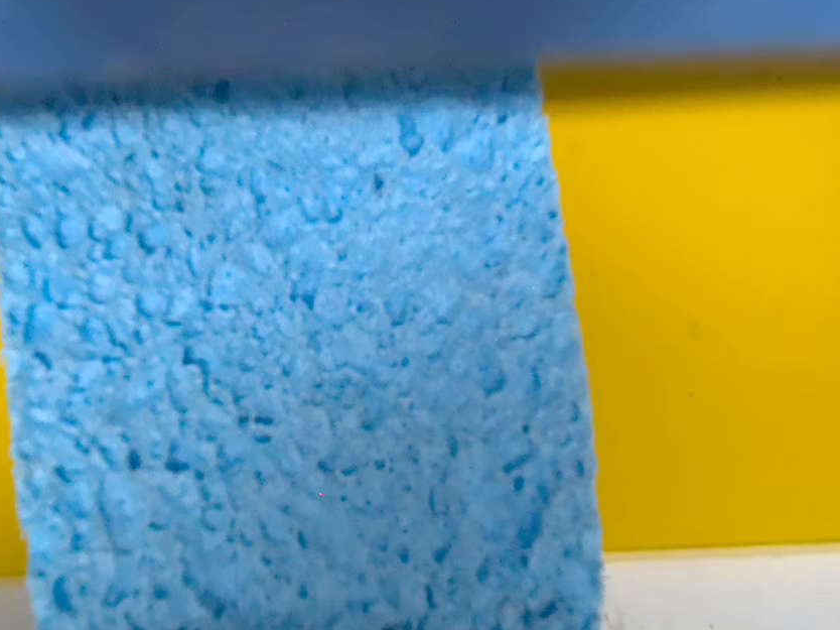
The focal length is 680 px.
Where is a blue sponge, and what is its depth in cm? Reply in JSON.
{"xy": [302, 426], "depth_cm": 8.6}
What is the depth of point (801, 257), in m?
0.157
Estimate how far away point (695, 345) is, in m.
0.150
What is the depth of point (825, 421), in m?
0.142
